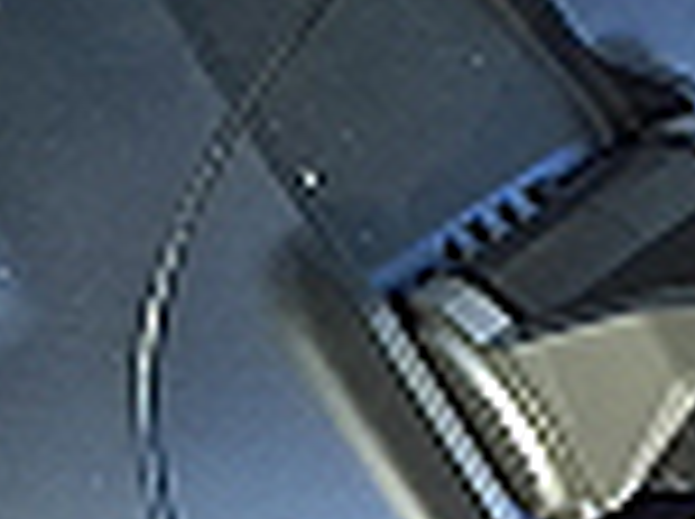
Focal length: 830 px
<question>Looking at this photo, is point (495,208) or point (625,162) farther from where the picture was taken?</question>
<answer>Out of point (495,208) and point (625,162), the one further from the camera is point (495,208).</answer>
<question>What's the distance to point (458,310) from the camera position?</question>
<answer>The depth at point (458,310) is 13 in.</answer>
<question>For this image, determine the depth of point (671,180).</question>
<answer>The distance from the camera to point (671,180) comes out to 14 in.</answer>
